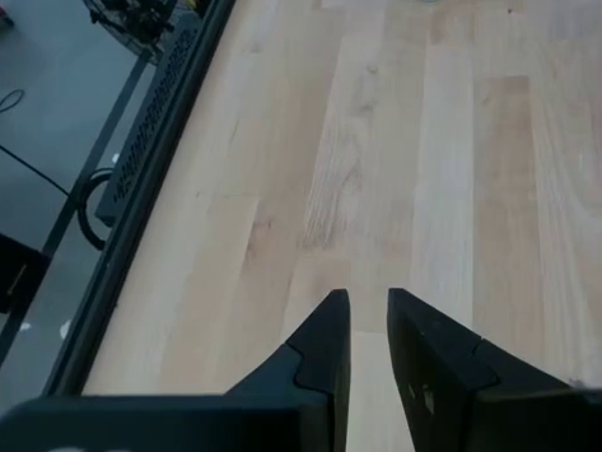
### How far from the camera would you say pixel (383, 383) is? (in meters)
Somewhere near 0.286 m.

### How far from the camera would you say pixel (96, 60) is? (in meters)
Somewhere near 2.328 m.

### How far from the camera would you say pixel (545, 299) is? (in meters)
Somewhere near 0.279 m.

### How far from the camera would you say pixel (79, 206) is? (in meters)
Somewhere near 1.671 m.

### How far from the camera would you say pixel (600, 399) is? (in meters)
Somewhere near 0.034 m.

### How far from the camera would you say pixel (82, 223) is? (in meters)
Somewhere near 1.422 m.

